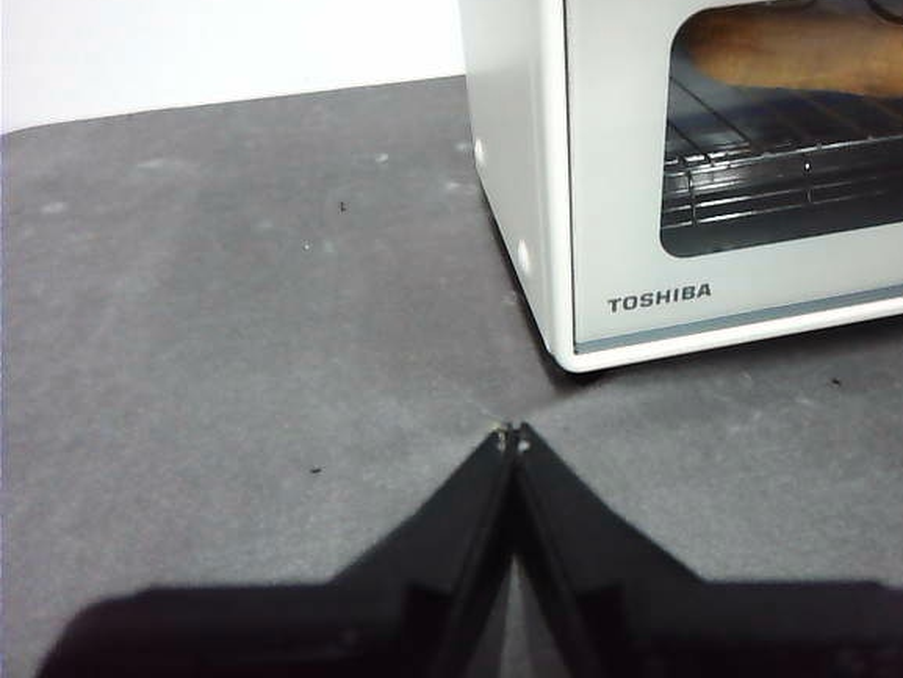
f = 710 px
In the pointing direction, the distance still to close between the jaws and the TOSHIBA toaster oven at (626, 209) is 5 in.
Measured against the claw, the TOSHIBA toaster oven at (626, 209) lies right.
